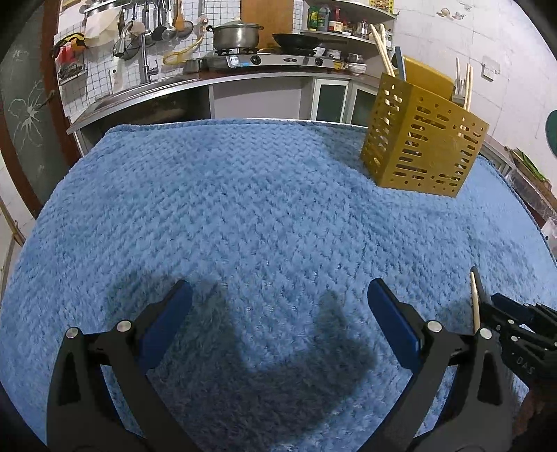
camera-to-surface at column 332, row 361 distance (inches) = 4.3
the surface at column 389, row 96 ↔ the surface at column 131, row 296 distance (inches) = 12.4
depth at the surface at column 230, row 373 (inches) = 4.0
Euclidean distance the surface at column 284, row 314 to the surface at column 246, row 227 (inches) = 3.2
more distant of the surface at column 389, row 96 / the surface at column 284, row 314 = surface at column 389, row 96
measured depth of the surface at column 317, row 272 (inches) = 6.1
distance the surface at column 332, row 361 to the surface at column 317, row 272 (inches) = 2.6
